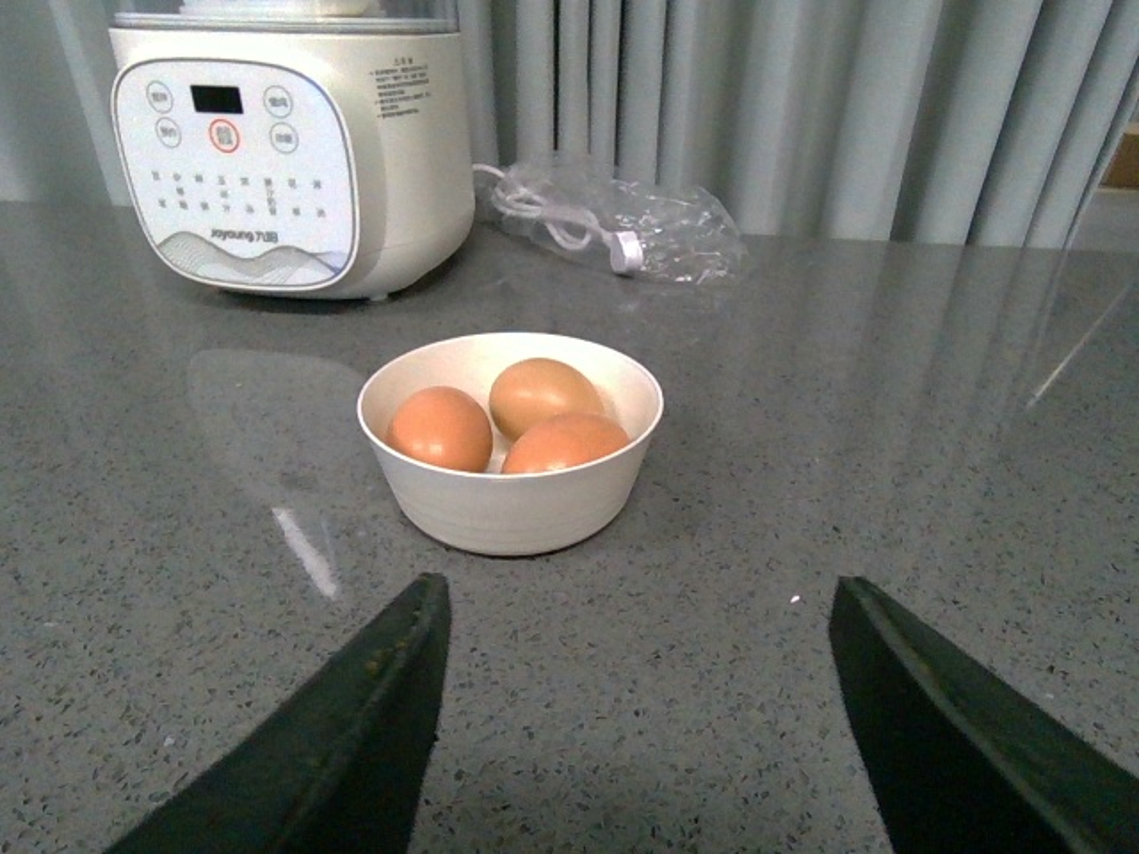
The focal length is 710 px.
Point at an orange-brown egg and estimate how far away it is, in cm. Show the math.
Position in the image: (536, 390)
Edge pixels: (489, 408), (588, 379)
Size in the image = sqrt((588 - 489)^2 + (408 - 379)^2) = 103 px
True size: about 4.5 cm
Depth = focal length * true size / size in the image = 710 * 4.5 / 103 = 31.0 cm
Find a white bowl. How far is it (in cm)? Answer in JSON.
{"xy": [488, 515], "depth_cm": 24.7}
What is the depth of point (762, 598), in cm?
25.3
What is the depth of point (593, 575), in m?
0.262
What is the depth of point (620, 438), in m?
0.271
